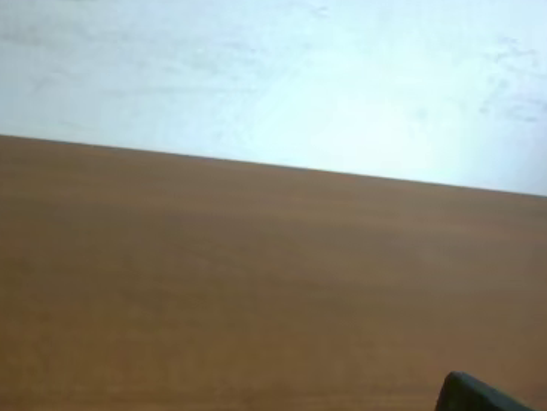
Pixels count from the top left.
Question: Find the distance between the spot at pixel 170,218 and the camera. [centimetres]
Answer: 48.3 cm

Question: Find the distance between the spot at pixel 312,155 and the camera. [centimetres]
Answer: 68.1 cm

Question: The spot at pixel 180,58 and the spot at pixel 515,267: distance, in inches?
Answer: 17.8 in

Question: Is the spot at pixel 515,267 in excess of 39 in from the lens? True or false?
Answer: false

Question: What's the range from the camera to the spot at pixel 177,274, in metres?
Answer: 0.407 m

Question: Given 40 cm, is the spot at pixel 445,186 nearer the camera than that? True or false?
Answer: false

